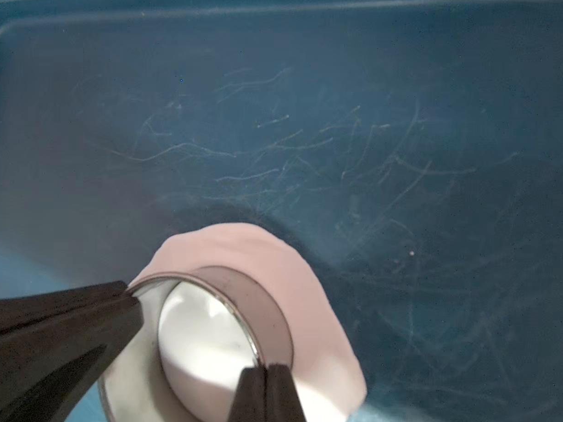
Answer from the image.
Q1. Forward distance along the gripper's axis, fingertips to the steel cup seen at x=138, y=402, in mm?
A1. Approximately 18 mm

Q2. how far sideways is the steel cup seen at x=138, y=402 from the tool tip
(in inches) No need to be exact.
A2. Left 2 in

